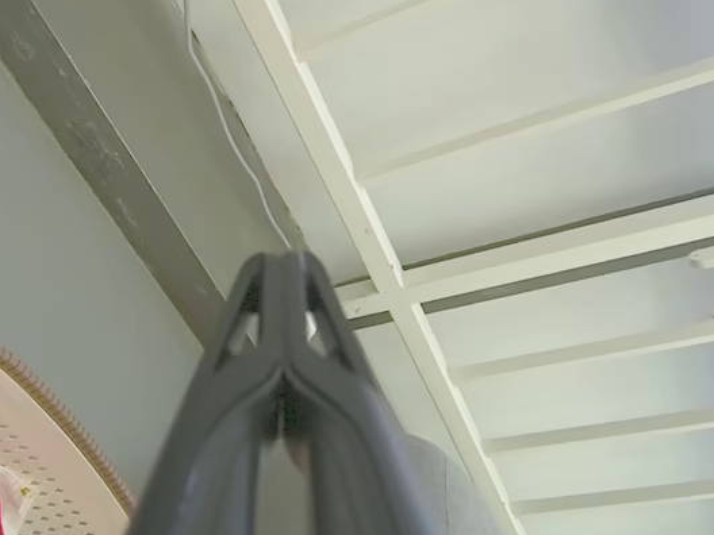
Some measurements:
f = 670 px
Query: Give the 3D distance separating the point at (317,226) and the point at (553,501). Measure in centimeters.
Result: Approx. 66.2 cm.
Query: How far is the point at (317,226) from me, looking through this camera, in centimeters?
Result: Approx. 116.5 cm.
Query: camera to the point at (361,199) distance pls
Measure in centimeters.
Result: Approx. 88.0 cm.
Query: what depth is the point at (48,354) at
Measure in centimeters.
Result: Approx. 61.1 cm.
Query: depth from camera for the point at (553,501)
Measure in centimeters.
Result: Approx. 127.1 cm.
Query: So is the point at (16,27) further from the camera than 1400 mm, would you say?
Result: No.
